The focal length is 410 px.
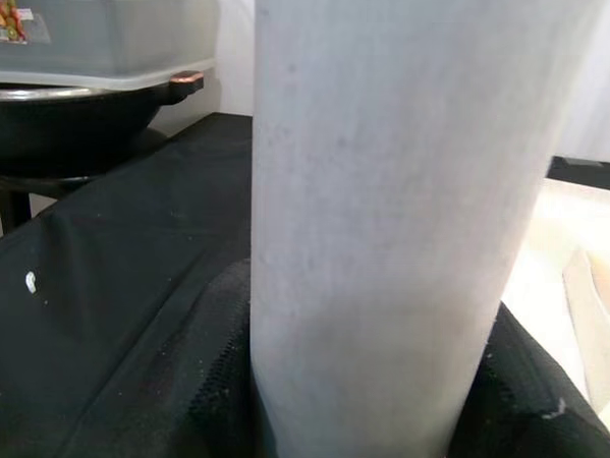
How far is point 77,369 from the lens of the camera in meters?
0.24

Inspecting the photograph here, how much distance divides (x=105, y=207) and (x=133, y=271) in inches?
4.53

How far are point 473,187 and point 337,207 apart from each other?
0.02m

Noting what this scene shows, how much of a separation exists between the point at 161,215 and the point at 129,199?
1.91 inches

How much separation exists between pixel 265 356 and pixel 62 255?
326 mm

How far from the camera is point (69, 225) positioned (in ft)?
1.20

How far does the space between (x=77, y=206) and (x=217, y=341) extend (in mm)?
393

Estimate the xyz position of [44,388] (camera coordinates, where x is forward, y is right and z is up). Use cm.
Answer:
(22.6, -14.4, -8.8)

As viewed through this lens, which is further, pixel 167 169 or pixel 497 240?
pixel 167 169

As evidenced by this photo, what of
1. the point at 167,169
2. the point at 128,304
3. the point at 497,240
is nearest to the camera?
the point at 497,240

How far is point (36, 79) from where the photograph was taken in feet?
1.76

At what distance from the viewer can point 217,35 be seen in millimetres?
705

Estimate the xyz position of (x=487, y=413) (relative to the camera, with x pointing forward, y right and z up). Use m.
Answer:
(0.060, 0.027, -0.027)

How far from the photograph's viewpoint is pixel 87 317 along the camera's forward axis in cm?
27.2

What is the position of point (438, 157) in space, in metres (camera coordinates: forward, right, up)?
(0.048, 0.016, 0.008)

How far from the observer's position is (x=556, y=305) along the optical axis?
0.951 feet

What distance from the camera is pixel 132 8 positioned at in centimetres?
50.9

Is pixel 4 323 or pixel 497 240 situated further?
pixel 4 323

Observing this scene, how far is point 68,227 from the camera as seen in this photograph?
0.36 m

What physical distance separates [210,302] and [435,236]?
0.04 metres

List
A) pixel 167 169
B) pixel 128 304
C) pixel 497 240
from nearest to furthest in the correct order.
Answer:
1. pixel 497 240
2. pixel 128 304
3. pixel 167 169

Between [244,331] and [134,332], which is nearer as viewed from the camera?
[244,331]

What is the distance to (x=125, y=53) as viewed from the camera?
51.7 cm
